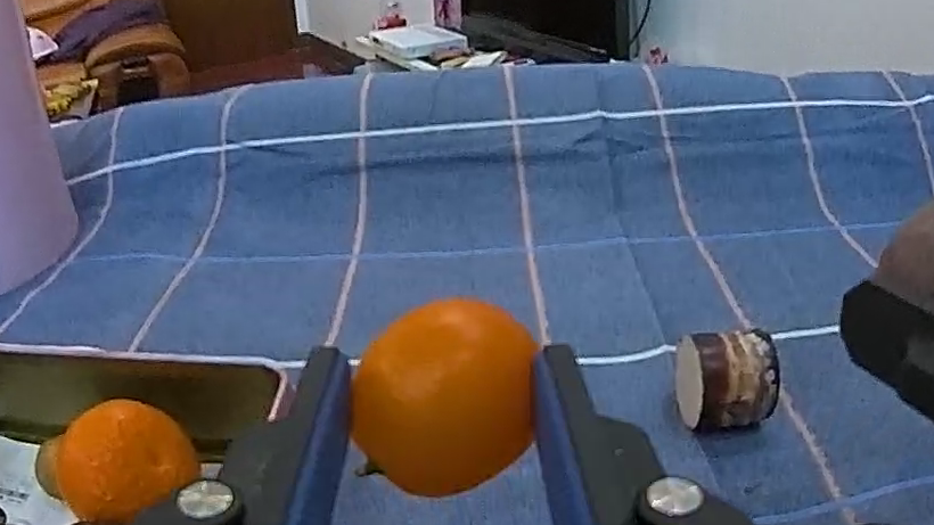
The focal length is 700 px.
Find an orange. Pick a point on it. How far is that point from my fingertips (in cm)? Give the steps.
Where the fingertips would meet: at (438, 371), depth ~ 13.1 cm
Orange: at (444, 410), depth ~ 11.3 cm
Forward = object depth - fingertip depth = 11.3 - 13.1 = -1.8 cm
Right of the fingertips ~ 0.1 cm
Down from the fingertips ~ 0.2 cm
Total distance = sqrt(forward**2 + right**2 + down**2) = sqrt((-1.8)**2 + 0.1**2 + 0.2**2) = 1.8 cm
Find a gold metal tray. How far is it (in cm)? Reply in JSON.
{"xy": [26, 395], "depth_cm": 22.0}
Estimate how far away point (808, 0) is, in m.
1.232
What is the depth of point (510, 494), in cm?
20.4
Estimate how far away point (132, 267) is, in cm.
35.5
